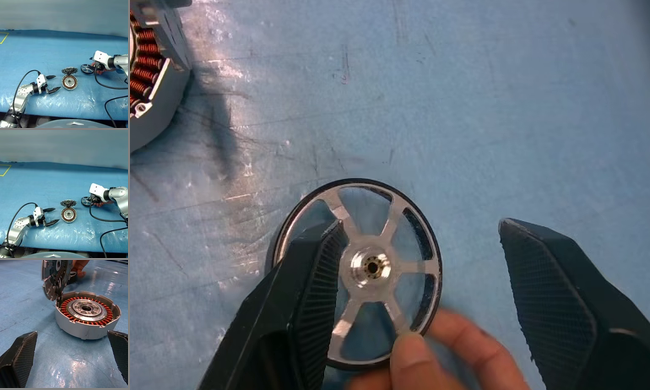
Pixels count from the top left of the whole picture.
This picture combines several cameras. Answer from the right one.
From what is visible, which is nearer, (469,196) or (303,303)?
(303,303)

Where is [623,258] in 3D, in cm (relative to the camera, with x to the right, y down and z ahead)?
(18.6, 5.1, 26.7)

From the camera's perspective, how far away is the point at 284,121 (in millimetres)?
177

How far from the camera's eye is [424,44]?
230 millimetres

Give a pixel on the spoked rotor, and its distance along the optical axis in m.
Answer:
(370,268), 0.147 m

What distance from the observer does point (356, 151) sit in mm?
192

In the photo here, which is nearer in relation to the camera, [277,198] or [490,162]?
[277,198]

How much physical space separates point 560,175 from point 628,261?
0.092 metres

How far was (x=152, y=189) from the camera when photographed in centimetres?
13.9

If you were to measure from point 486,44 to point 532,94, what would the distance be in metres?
0.054

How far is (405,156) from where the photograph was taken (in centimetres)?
20.6

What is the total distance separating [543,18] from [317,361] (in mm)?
320

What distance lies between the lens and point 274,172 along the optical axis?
0.167m

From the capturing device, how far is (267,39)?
185mm

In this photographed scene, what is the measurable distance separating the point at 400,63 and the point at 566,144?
149 millimetres

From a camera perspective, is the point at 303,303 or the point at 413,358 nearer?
the point at 303,303

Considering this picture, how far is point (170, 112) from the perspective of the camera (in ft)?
0.433

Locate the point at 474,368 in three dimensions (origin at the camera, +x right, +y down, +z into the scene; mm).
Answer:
(38, 77, 148)
